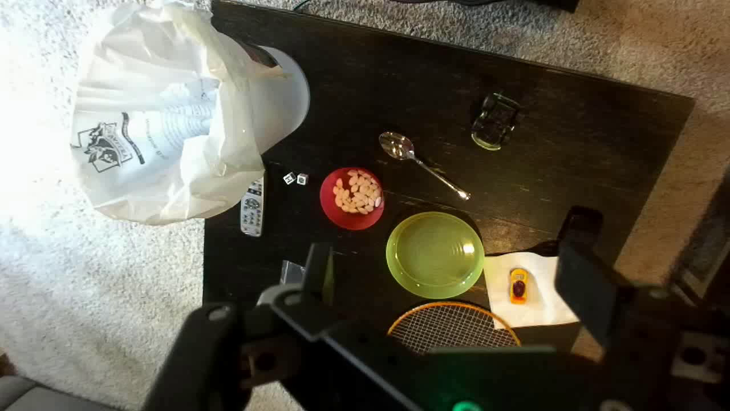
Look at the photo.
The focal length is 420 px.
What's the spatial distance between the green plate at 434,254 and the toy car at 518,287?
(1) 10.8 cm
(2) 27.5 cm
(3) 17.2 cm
3
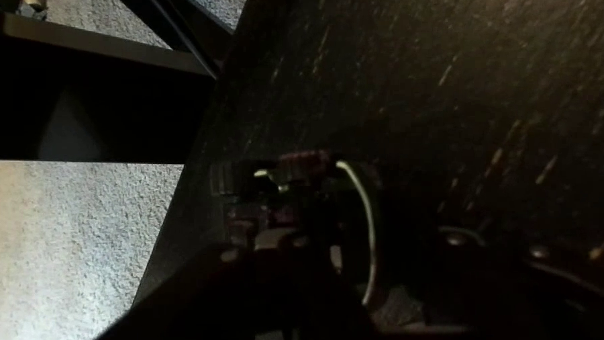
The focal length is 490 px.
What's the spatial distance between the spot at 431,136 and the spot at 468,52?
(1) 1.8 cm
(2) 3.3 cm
2
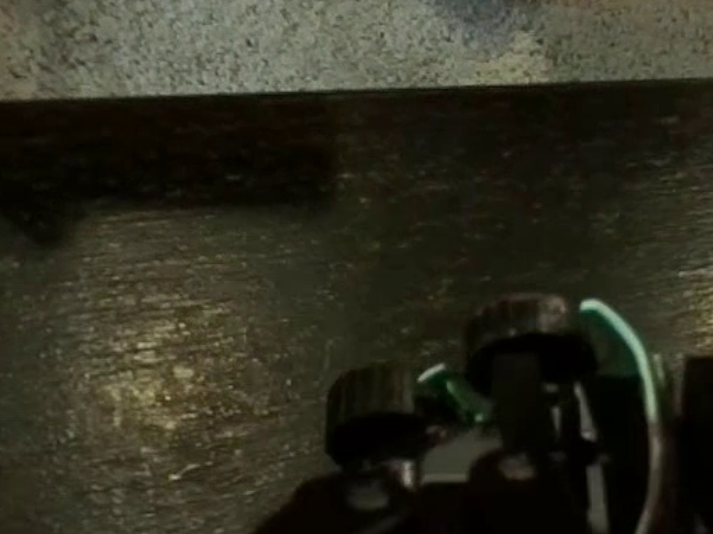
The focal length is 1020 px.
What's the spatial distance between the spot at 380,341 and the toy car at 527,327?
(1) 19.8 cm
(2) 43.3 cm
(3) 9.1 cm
3
